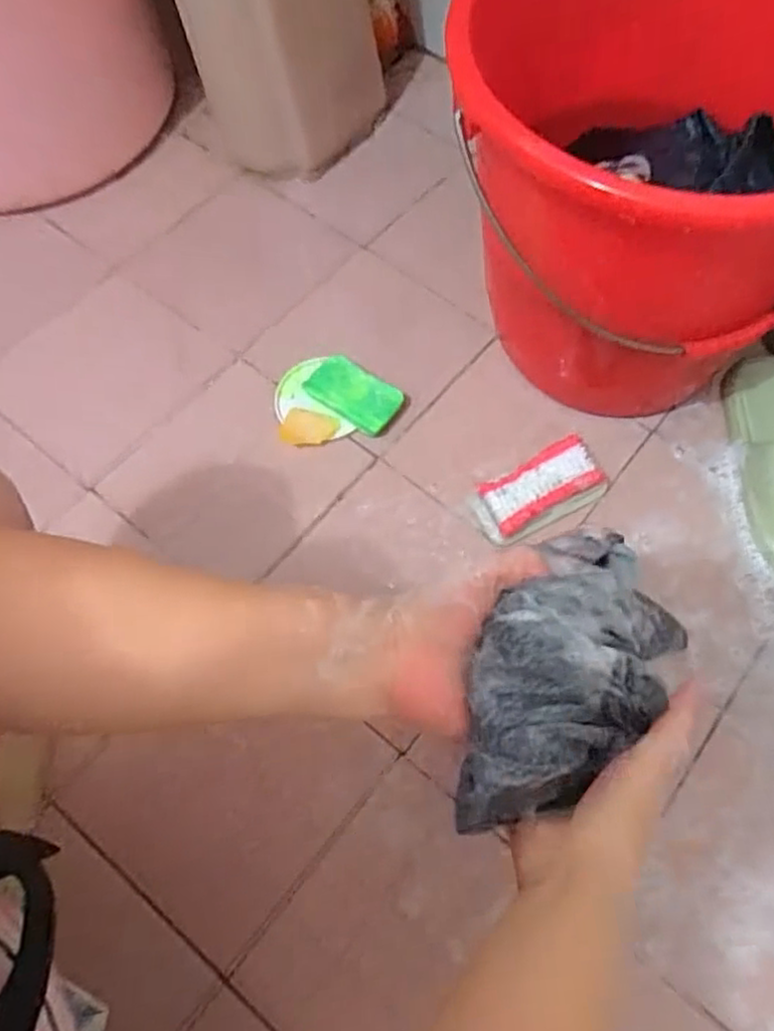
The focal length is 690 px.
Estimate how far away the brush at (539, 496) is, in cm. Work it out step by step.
Edges: (479, 525), (595, 459)
Physical size across the line of sight ≈ 13.2 cm
Size in the image = √((595 - 479)² + (525 - 459)²) = 133 px
Distance from the camera = focal length · physical size / size in the image = 690 · 13.2 / 133 = 68.5 cm
